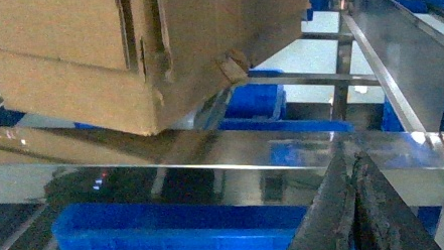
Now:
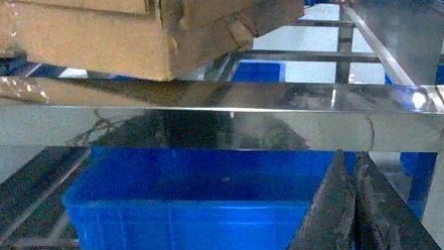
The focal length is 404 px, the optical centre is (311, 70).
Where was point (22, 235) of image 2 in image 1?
out of view
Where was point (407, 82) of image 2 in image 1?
[410, 114]
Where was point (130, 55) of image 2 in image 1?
[112, 108]
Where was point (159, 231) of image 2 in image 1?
out of view
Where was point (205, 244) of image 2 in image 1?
out of view
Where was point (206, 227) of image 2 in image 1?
out of view
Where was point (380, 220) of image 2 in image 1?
on the gripper
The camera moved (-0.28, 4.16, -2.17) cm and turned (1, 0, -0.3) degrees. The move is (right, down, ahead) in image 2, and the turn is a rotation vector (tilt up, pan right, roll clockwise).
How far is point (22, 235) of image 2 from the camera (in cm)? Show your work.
Same point in image 1: out of view, so can't triangulate
Estimated depth ≈ 76.7 cm
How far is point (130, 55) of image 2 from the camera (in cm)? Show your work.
Same point in image 1: (112, 108)
Lens distortion: small
Corrected for the turn = (112, 108) rotated by (-1, 0, 0.3) degrees = (111, 114)
Shift in y = 114 - 55 = 59 px
Pixels from centre = 114 - 70 = 44 px
Depth = (focal length · move down - pixels from centre · move ahead) / shift = (404 · 4.16 - 44 · (-2.17)) / 59 = (1680.64 - (-95.48)) / 59 = 1776.12 / 59 = 30.1 cm
